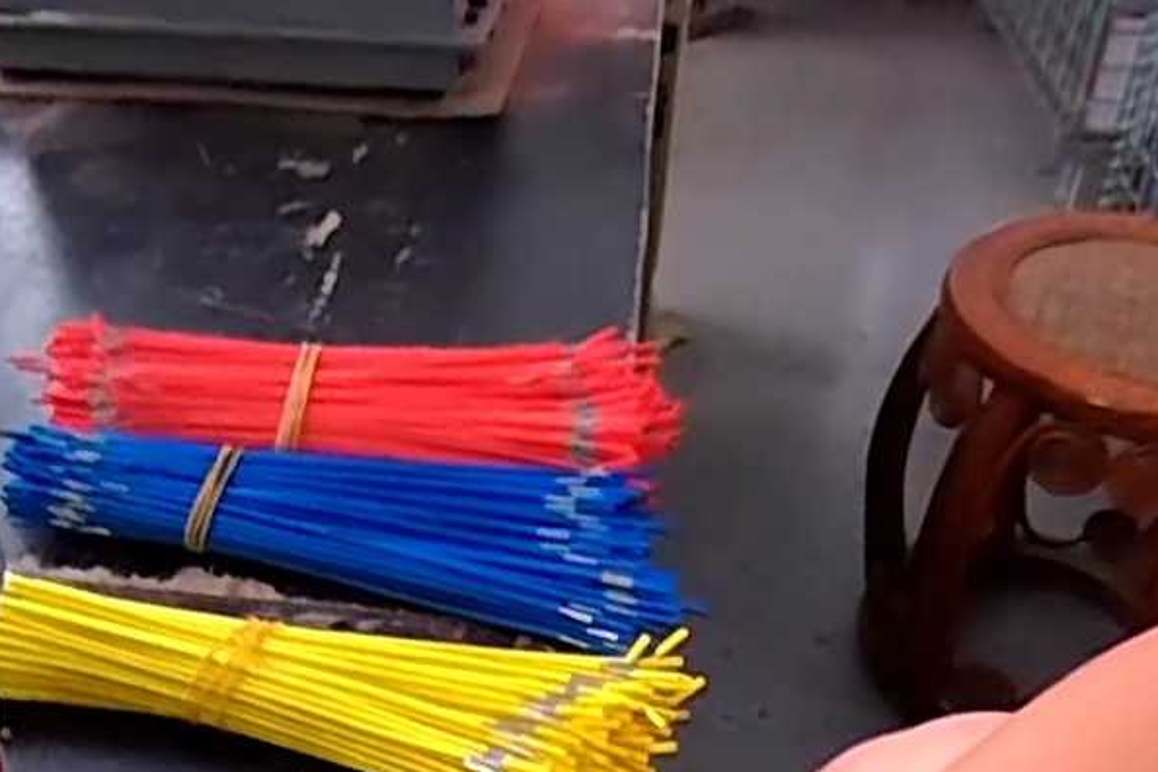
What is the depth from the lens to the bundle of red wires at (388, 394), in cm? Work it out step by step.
Edges: (39, 386), (677, 403)
Real size across the view ≈ 26.5 cm
Apparent size = √((677 - 39)² + (403 - 386)²) = 638 px
Focal length ≈ 1310 px
Distance from the camera = focal length · real size / apparent size = 1310 · 26.5 / 638 = 54.4 cm
